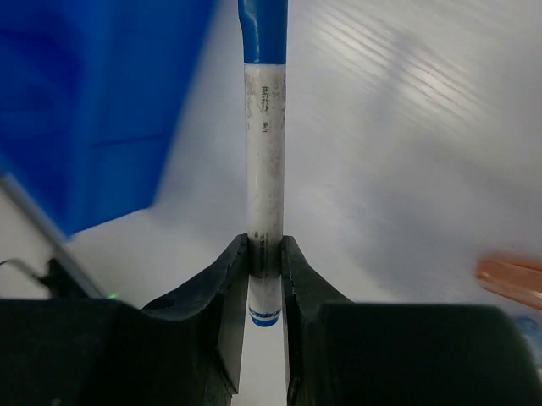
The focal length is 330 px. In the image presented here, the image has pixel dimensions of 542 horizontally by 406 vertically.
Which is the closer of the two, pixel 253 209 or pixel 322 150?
pixel 253 209

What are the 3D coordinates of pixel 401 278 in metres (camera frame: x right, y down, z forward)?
(0.081, 0.051, 0.217)

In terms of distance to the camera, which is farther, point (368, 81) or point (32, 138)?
point (32, 138)

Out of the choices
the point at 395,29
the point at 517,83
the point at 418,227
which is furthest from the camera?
the point at 418,227

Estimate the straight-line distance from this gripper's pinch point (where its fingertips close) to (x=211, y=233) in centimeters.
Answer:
15.9

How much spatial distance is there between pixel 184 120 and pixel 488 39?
0.22m

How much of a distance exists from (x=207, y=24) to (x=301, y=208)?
5.81 inches

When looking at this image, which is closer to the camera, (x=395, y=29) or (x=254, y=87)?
(x=254, y=87)

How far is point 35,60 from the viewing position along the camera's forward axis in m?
0.33

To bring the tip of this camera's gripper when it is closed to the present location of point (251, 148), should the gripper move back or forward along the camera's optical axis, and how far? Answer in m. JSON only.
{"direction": "back", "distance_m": 0.027}

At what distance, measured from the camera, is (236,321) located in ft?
0.33

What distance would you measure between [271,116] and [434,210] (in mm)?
129

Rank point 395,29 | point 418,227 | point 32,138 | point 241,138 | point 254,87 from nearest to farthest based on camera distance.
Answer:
1. point 254,87
2. point 395,29
3. point 418,227
4. point 241,138
5. point 32,138

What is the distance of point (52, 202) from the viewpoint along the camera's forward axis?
279 mm

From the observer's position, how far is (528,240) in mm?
175

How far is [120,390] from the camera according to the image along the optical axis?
0.04 m

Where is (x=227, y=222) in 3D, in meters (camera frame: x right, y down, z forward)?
(-0.044, 0.018, 0.284)

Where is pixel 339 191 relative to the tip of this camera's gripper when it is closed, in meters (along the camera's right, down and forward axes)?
(0.047, -0.025, 0.075)

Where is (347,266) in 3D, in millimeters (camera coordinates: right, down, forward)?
(49, 46, 236)

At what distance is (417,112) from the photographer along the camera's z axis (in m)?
0.19

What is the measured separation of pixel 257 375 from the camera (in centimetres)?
31.7

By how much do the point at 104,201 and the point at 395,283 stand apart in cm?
22.8

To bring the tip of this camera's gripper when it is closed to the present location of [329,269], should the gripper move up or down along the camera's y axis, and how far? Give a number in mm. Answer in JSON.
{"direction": "down", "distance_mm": 31}

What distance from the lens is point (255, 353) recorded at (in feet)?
1.02

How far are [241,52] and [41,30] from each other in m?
0.23

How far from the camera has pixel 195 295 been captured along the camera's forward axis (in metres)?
0.08

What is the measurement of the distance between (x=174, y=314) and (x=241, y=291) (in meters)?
0.05
